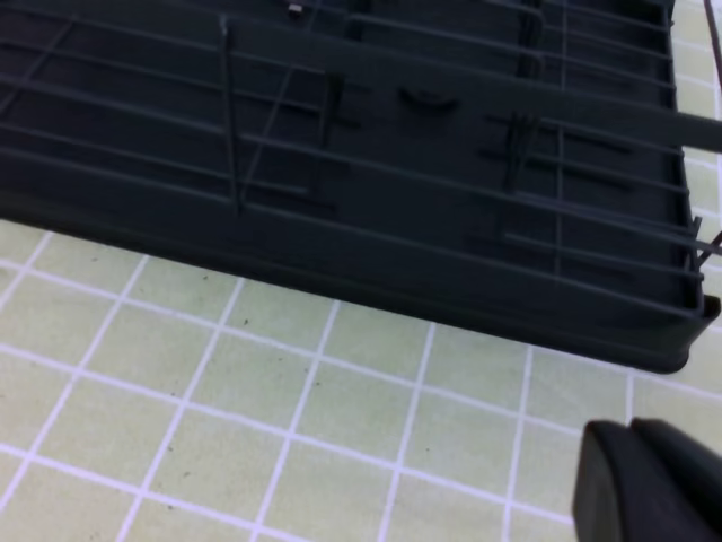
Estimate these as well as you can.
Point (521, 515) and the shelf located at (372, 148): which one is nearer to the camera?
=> point (521, 515)
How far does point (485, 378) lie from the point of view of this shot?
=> 32.8 cm
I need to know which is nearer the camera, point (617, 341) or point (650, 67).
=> point (617, 341)
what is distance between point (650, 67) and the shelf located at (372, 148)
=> 19.8 cm
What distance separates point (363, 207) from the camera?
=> 35.7 cm
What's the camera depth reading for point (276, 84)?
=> 40.9 cm
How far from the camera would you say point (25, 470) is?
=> 28.4 cm
